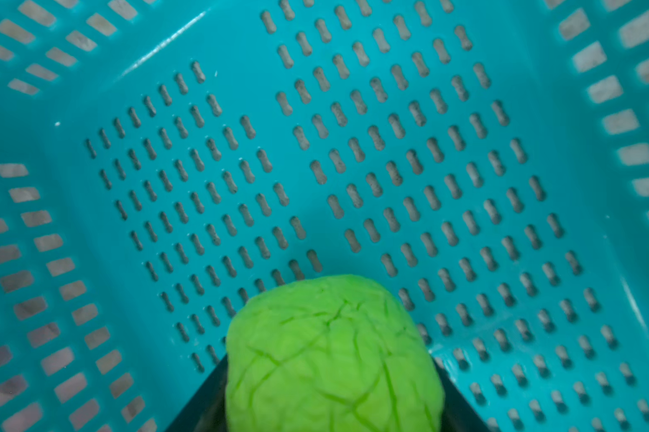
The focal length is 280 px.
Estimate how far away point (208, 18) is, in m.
0.122
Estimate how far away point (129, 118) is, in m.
0.129
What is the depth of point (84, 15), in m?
0.104
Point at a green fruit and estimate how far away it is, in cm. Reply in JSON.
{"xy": [333, 384], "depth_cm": 6.1}
